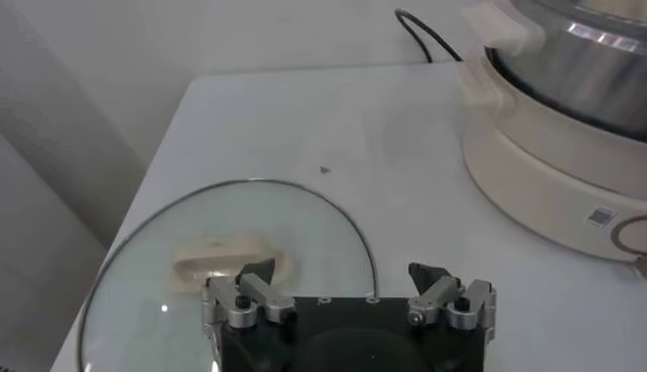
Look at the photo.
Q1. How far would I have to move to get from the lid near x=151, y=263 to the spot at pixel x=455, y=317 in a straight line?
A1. Somewhere around 0.314 metres.

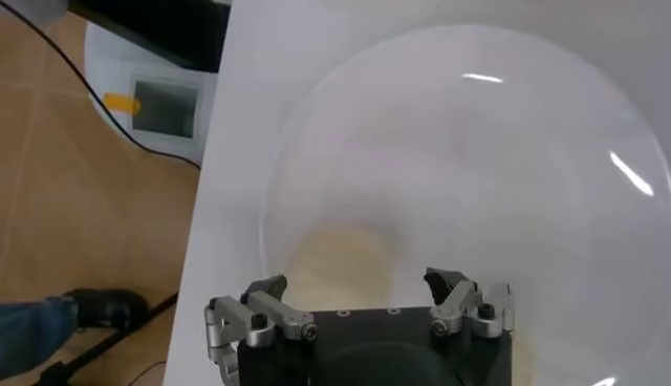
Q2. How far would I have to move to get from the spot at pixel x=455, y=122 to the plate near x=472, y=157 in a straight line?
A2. Somewhere around 0.032 metres.

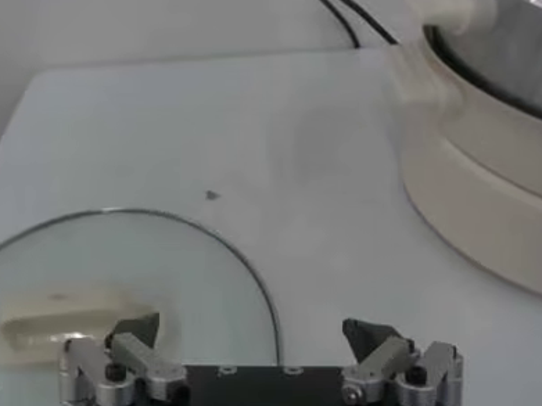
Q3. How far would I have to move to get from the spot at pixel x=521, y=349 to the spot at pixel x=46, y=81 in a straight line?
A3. Somewhere around 0.616 metres.

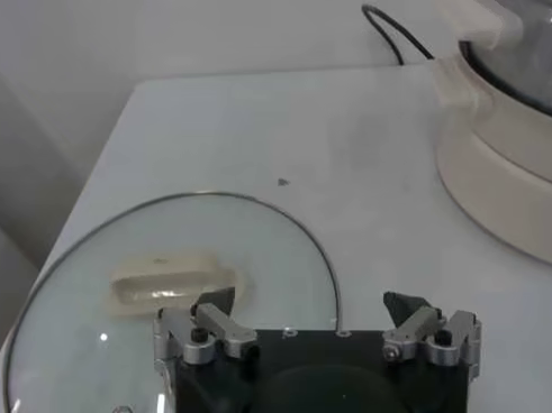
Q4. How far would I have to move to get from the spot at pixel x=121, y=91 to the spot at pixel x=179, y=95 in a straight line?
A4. Somewhere around 0.133 metres.

